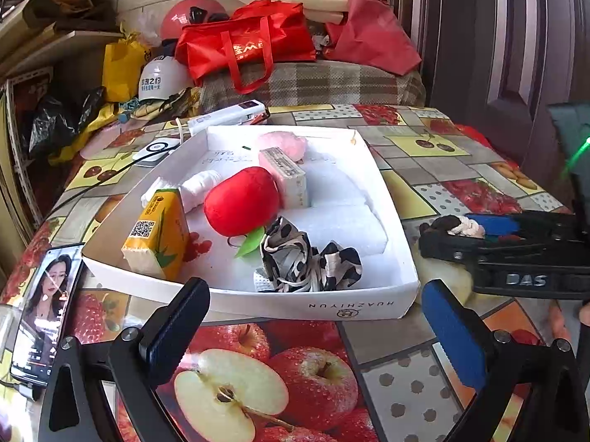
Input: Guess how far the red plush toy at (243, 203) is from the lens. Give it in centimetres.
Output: 19.0cm
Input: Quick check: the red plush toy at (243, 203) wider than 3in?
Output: no
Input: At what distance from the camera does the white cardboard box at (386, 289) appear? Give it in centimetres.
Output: 13.7cm
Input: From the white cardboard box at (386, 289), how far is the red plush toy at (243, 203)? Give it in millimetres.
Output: 120mm
